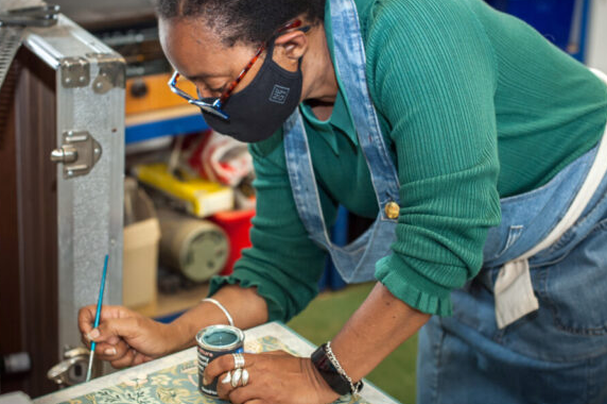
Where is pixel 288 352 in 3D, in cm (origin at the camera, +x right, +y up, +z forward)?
(-2, -20, 115)

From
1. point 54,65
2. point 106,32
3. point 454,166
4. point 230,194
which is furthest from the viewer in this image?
point 230,194

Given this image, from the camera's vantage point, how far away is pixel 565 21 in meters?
3.07

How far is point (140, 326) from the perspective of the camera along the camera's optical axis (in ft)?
3.87

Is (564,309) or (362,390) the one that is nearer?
(362,390)

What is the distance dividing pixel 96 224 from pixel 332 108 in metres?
0.38

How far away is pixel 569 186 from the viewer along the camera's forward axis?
1215mm

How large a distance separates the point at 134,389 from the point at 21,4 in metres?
0.76

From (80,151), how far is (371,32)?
1.44 feet

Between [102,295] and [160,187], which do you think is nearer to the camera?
[102,295]

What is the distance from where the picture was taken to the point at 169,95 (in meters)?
2.35

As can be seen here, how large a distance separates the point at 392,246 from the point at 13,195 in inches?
30.6

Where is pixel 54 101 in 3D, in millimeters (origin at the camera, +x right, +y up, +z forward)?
(-410, 165, 1372)

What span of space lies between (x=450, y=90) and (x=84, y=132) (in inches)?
20.1

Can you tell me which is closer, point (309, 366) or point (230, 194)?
point (309, 366)

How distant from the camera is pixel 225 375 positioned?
102cm

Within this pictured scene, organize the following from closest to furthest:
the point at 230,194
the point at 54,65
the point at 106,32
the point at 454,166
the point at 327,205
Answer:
the point at 454,166, the point at 54,65, the point at 327,205, the point at 106,32, the point at 230,194

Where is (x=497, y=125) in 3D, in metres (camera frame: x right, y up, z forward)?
(0.26, 0.10, 1.14)

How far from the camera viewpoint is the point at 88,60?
113cm

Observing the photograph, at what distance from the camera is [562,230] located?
1233 mm

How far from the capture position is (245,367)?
3.38 ft

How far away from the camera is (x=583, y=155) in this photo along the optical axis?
1.22 meters

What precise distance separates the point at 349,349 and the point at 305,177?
0.99ft
